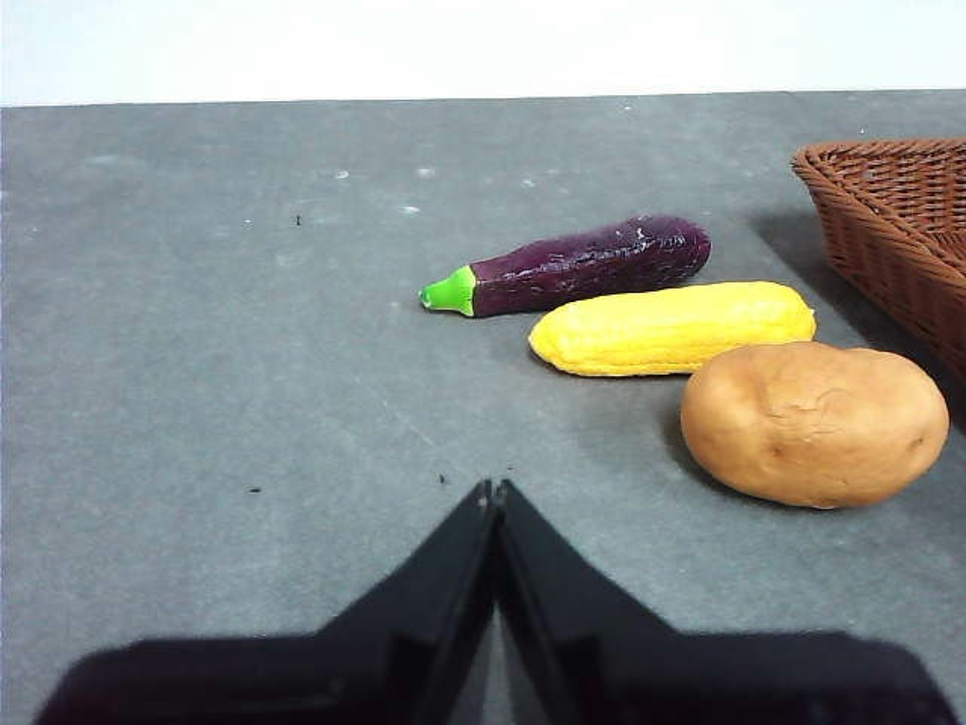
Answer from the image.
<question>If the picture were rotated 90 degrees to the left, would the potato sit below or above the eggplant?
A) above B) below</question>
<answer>A</answer>
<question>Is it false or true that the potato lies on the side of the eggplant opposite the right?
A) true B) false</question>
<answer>B</answer>
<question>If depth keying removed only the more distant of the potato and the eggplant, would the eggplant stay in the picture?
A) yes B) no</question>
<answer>B</answer>
